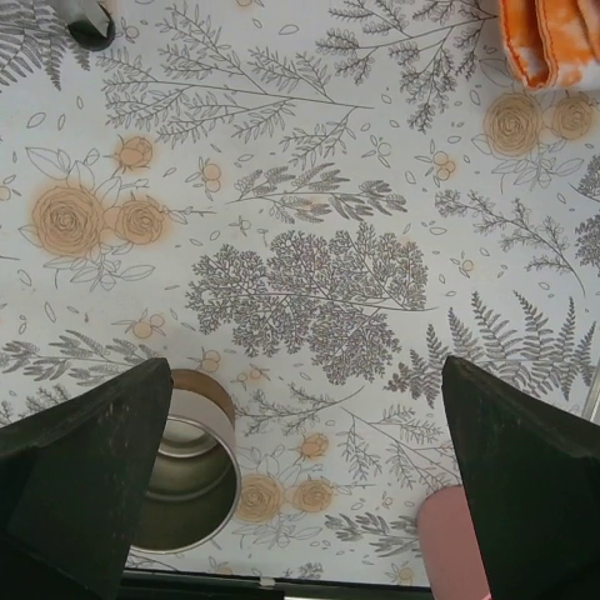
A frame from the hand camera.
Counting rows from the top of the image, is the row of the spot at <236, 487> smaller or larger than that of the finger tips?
larger
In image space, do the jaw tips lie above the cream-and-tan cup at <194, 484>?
yes
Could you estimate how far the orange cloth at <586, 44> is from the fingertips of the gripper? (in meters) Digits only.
0.227
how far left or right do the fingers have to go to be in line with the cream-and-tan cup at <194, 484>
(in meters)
left by 0.067
